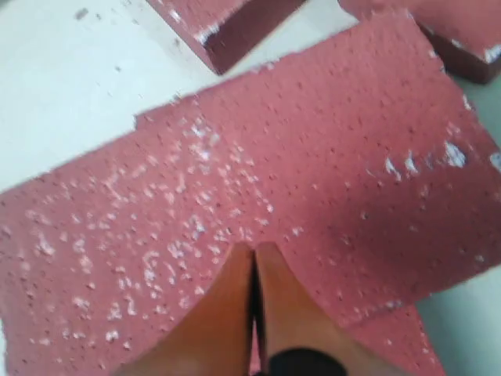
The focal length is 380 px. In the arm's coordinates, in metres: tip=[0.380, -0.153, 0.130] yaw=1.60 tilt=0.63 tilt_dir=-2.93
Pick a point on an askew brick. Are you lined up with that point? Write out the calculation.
Askew brick: pixel (462, 29)
Spot straight below the gripper: (279, 272)
Error right in the picture ~ 0.112 m
Error up in the picture ~ 0.137 m
Picture right, in the arm's axes = (cos(yaw), sin(yaw)) = (cos(1.60), sin(1.60)) = (-0.029, 1.000)
Picture up, in the arm's axes = (-sin(yaw), cos(yaw)) = (-1.000, -0.029)
Move = error right * picture right + error up * picture up = 0.112 * (-0.029, 1.000) + 0.137 * (-1.000, -0.029) = (-0.140, 0.108) m
Goal = tip + move = (0.380, -0.153) + (-0.140, 0.108) = (0.240, -0.045) m
Length of the move = sqrt((-0.140)**2 + 0.108**2) = 0.177 m
Lined up (within 0.02 m)? 0.177 >= 0.02, so no
